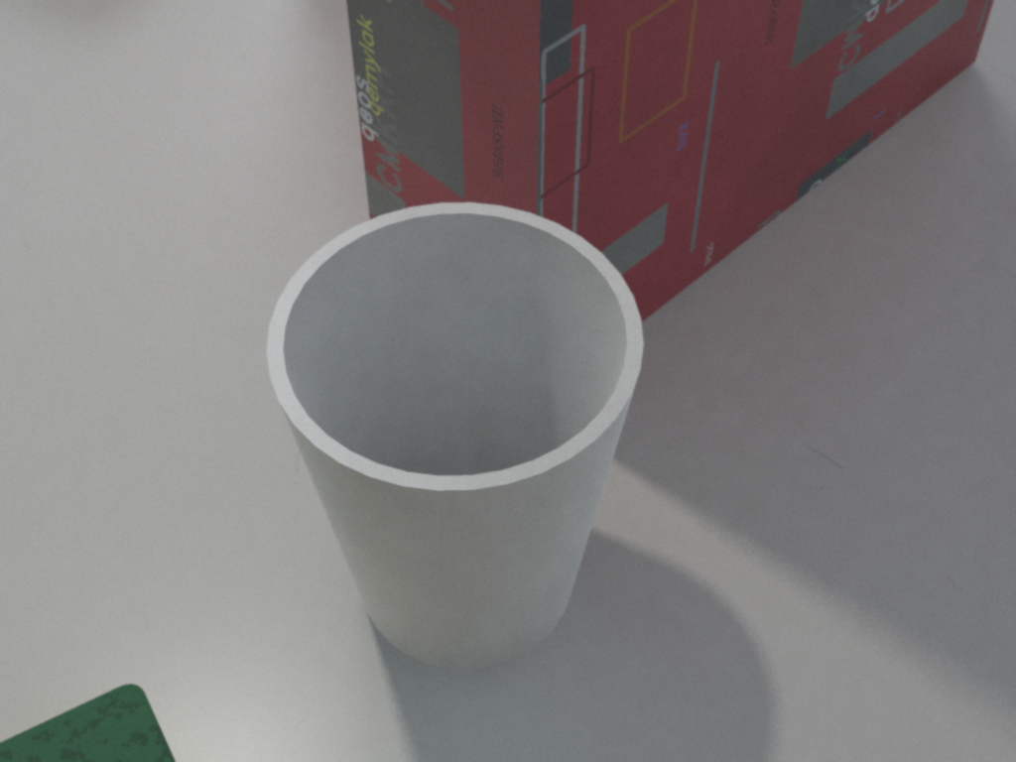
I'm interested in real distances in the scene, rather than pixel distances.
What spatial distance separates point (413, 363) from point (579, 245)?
0.167 ft

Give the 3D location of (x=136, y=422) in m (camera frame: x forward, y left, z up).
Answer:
(0.365, 0.091, -0.010)

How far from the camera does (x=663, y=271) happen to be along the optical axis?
1.231 ft

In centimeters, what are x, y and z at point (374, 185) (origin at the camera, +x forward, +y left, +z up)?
(36.2, 3.3, 4.8)

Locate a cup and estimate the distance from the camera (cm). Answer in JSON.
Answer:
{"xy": [458, 392], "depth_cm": 32.6}

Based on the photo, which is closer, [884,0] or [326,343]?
[326,343]

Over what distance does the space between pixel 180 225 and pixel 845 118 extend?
0.18 metres

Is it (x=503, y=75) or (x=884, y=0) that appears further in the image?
(x=884, y=0)

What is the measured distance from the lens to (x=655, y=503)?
0.35m

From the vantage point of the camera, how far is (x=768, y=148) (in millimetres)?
378

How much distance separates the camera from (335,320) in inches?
11.59

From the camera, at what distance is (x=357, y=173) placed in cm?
42.0

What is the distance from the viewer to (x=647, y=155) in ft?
1.10

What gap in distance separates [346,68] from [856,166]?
15.3cm

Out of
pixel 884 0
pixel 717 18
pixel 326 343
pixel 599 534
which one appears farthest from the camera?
pixel 884 0

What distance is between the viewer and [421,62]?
31.4 centimetres

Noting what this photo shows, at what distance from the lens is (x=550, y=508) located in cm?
26.8

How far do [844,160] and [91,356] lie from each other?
0.21m
